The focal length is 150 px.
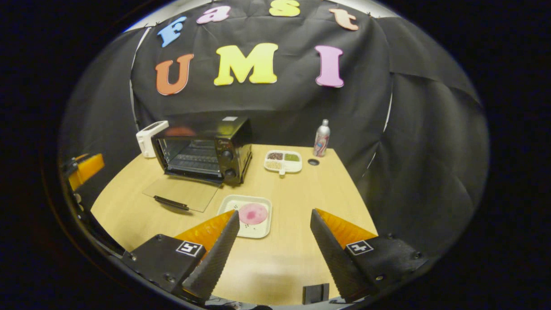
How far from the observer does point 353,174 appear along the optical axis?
101.9 cm

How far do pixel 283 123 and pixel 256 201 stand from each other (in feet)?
1.785

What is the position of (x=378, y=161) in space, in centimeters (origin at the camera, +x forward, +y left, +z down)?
(86.3, -75.0, 5.1)

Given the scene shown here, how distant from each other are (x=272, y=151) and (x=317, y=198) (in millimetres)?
361

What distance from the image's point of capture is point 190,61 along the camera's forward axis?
58.0 cm

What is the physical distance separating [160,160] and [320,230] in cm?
59.7

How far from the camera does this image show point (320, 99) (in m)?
0.749

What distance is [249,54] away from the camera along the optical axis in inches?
24.35

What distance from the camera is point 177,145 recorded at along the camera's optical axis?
53.7cm

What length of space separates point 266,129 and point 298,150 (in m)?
0.236

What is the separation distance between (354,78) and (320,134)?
1.626ft

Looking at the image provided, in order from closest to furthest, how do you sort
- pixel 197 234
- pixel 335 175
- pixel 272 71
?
pixel 197 234 < pixel 335 175 < pixel 272 71

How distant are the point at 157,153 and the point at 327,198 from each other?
649mm

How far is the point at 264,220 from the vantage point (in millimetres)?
365

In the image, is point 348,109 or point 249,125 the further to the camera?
point 348,109

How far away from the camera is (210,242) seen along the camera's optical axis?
8.0 centimetres

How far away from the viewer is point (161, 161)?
1.461 feet

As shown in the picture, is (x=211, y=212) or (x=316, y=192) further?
(x=316, y=192)

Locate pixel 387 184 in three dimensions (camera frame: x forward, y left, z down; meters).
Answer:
(0.743, -0.751, 0.225)

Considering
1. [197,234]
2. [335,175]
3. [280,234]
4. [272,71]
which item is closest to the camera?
[197,234]

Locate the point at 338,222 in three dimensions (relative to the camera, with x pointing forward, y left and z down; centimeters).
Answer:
(11.1, -5.8, 7.0)

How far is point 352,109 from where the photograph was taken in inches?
30.42
